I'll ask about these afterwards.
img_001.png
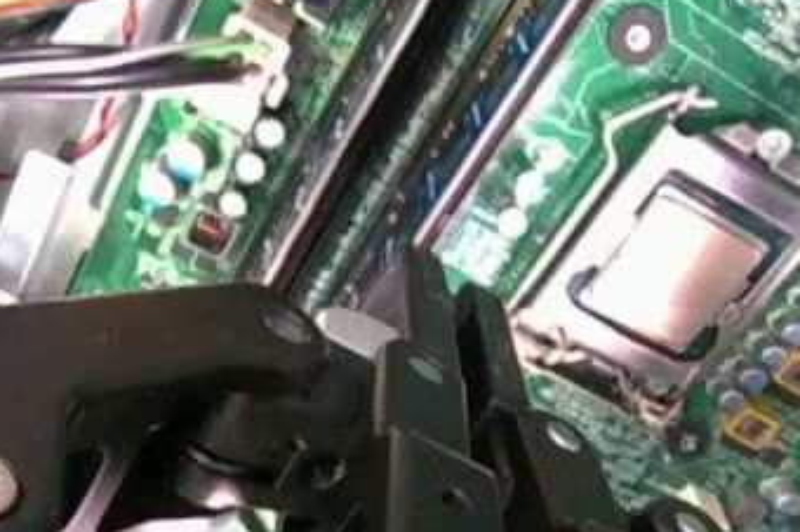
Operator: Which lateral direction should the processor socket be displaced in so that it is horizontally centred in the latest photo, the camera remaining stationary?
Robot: left
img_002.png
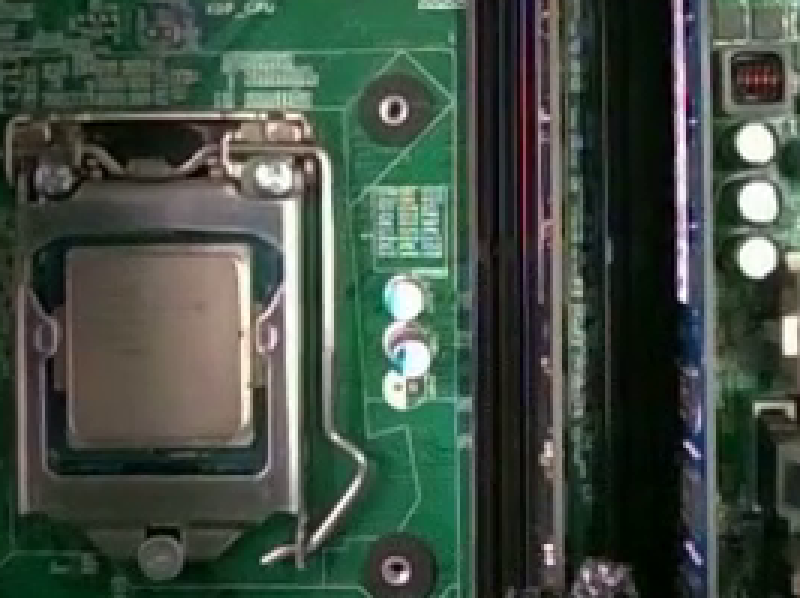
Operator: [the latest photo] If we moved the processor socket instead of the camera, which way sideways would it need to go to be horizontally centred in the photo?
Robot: right
